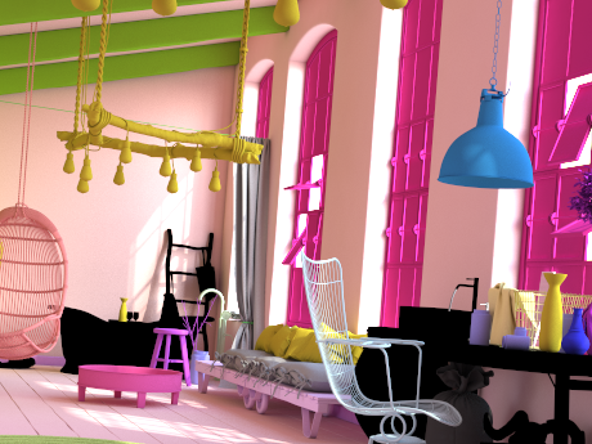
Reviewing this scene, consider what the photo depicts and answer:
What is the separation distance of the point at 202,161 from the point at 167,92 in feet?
3.07

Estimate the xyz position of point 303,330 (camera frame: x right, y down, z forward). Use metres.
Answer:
(0.06, 0.92, 9.67)

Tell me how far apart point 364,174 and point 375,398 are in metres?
2.81

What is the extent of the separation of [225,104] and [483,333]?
27.7 feet

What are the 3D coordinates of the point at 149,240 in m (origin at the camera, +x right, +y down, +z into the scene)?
(-1.78, 0.23, 13.96)

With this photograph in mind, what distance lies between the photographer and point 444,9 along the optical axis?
855 centimetres

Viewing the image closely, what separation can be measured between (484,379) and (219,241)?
784 centimetres

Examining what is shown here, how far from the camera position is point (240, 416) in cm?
925

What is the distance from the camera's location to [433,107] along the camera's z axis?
911 cm

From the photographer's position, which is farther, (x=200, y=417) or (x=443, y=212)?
(x=200, y=417)

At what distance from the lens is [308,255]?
38.4ft

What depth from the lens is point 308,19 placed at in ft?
38.4

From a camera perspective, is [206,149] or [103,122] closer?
[103,122]

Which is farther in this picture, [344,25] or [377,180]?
[344,25]

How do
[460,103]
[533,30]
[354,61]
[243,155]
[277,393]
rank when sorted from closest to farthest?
[533,30] < [460,103] < [277,393] < [243,155] < [354,61]

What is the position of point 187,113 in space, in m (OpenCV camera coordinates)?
(-1.33, -1.32, 14.18)

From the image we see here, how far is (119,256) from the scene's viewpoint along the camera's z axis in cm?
1384

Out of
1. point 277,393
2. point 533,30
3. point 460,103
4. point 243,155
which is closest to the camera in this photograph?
point 533,30

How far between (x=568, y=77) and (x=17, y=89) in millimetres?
7942

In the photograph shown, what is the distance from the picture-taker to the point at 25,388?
10.4m

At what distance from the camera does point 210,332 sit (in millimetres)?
14143

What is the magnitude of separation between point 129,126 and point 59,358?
533 cm

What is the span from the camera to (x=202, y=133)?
9.46 m
